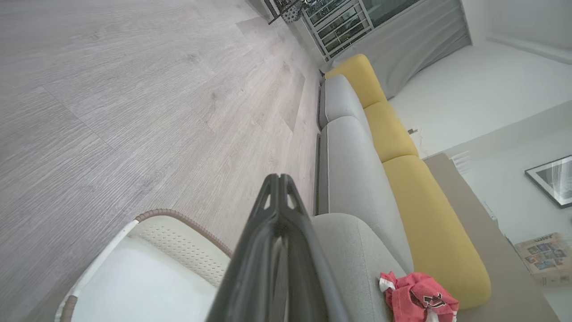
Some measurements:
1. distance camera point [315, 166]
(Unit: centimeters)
Approx. 154.2cm.
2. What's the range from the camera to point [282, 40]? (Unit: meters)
Approx. 2.252m.
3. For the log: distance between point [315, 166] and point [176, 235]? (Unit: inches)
Approx. 47.5in.
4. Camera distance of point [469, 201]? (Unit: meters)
Approx. 1.599m.
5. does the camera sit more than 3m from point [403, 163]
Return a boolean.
False
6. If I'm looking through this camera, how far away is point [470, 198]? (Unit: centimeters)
Approx. 161.1cm.
